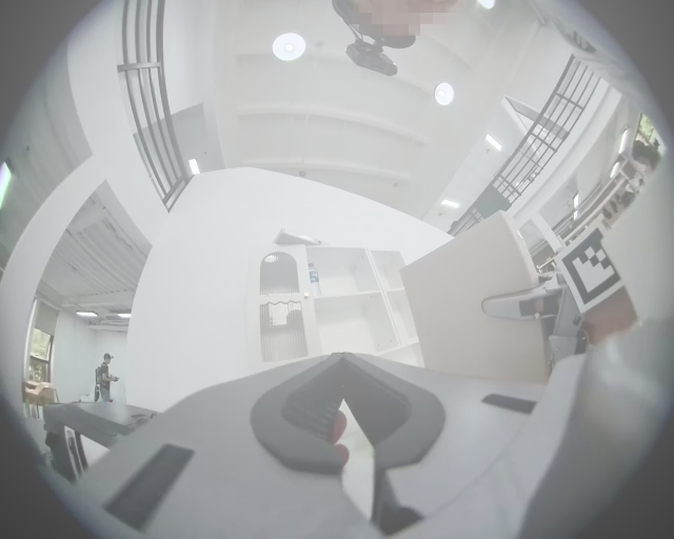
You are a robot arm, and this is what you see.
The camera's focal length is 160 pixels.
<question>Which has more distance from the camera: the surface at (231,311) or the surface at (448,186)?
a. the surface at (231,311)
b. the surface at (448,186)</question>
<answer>b</answer>
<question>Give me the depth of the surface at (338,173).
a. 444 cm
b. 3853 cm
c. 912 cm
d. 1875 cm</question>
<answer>a</answer>
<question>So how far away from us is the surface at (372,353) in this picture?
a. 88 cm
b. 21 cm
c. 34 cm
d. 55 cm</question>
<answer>a</answer>
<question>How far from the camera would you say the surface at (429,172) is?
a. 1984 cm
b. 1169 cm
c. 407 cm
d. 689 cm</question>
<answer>c</answer>
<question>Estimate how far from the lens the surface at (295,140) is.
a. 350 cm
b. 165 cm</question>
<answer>a</answer>
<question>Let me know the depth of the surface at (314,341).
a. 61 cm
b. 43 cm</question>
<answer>a</answer>
